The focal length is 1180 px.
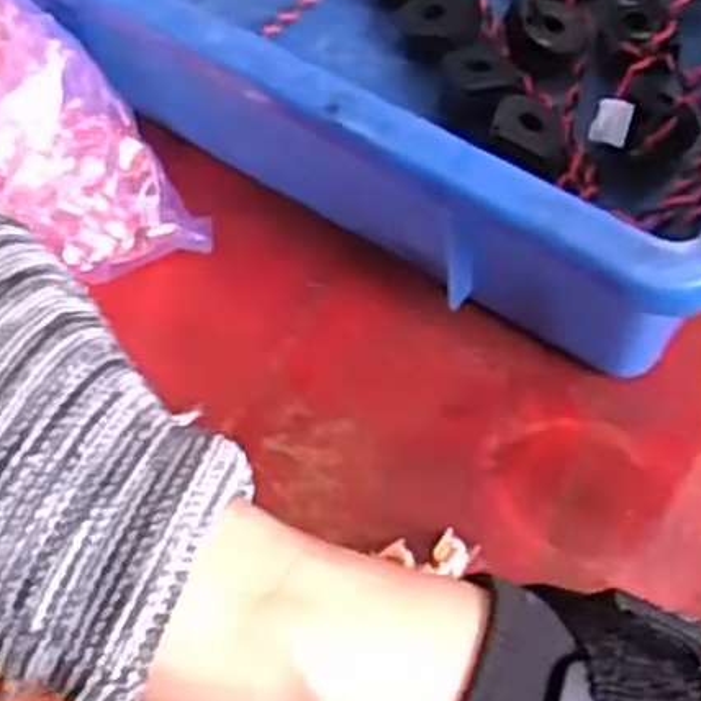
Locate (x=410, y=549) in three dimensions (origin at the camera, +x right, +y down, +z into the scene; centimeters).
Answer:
(1.5, 5.1, 30.7)

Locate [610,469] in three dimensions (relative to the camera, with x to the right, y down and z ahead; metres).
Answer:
(0.069, 0.031, 0.316)

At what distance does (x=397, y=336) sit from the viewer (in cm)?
34.4

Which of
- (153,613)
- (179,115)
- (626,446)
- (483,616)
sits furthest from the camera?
(179,115)

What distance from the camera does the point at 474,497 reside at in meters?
0.316

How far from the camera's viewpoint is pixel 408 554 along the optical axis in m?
0.306

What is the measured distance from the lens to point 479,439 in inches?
12.79

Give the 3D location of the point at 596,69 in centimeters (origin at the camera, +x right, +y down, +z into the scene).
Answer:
(8.2, -9.3, 38.6)

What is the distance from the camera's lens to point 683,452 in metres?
0.320

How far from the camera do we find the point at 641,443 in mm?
321

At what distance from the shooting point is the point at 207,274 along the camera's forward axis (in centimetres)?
35.9

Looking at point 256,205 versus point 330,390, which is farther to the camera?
point 256,205

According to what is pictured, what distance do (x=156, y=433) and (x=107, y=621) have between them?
3.1cm

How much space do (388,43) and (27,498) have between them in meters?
0.272

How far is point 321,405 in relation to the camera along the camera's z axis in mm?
334

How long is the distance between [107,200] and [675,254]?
0.168m

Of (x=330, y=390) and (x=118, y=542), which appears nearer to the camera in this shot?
(x=118, y=542)

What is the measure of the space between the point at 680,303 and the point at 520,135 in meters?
0.108

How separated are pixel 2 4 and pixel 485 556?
0.639 feet

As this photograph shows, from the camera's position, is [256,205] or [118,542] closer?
[118,542]

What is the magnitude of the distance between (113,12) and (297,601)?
7.61 inches

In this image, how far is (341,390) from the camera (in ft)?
1.104

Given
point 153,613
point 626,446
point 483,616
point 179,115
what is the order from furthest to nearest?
point 179,115 > point 626,446 > point 483,616 > point 153,613
